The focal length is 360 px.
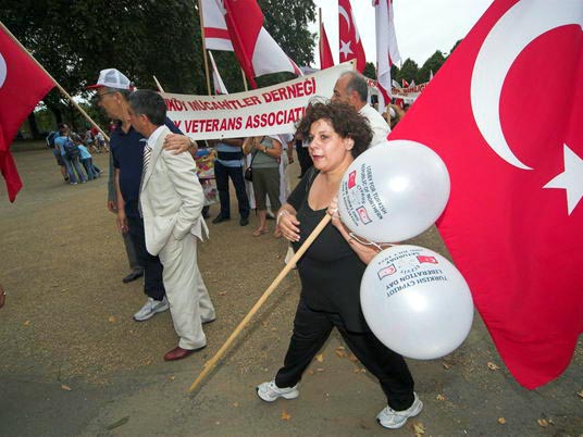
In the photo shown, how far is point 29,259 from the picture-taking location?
578 centimetres

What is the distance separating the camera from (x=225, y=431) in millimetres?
2381

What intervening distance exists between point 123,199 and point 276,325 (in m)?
1.94

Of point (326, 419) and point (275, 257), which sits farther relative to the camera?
point (275, 257)

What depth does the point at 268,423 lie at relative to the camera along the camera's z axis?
2402 mm

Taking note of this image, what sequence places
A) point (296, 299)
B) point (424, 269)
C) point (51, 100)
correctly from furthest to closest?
point (51, 100), point (296, 299), point (424, 269)

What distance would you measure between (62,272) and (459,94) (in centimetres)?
562

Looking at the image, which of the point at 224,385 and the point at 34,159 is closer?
the point at 224,385

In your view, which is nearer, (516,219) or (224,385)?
(516,219)

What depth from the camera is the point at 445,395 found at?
2539 mm

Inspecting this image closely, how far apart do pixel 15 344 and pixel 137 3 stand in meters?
20.1

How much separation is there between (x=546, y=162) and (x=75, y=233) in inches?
301

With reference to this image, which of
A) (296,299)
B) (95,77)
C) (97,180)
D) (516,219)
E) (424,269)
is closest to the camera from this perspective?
(424,269)

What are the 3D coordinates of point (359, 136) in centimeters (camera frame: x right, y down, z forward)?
(38, -45, 197)

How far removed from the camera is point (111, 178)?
12.9 ft

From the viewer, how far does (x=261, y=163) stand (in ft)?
19.2

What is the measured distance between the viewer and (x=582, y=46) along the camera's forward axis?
60.7 inches

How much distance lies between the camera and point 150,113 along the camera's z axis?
2699mm

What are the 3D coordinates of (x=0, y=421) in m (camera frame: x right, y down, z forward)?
(-2.14, 1.49, 2.61)

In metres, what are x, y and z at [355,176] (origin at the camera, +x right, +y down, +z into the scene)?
(0.28, -0.18, 1.57)

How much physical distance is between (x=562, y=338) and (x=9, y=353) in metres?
4.42

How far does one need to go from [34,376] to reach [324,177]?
3089mm

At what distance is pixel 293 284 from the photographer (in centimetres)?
429
